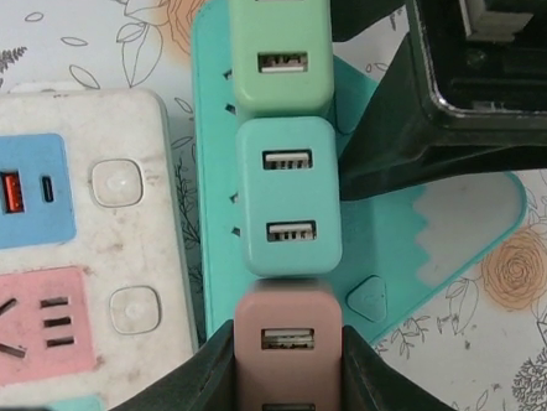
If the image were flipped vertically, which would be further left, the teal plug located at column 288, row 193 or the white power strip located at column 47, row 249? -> the white power strip
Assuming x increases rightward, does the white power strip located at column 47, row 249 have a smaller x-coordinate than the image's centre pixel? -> yes
